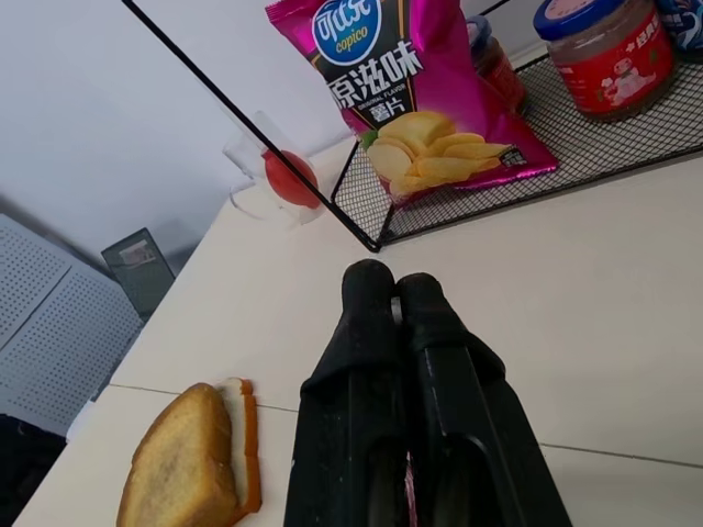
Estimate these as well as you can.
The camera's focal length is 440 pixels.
From the viewpoint of this photo, the spot at column 583, row 146 is 0.300 meters away.
From the spot at column 235, row 506 to the spot at column 133, row 350 it is 0.465 meters.
The distance between the lens and the spot at column 133, row 350 is 0.672 meters.
From where the picture was taken, the spot at column 689, row 426 is about 0.168 meters away.
In camera coordinates, the spot at column 481, row 382 has a depth of 0.069 meters.
From the viewpoint of this photo, the spot at column 597, row 176 is 0.271 meters away.
Seen from the camera, the spot at column 235, row 506 lies at a depth of 0.287 meters.
The distance between the lens and the spot at column 423, row 236 is 0.360 meters.
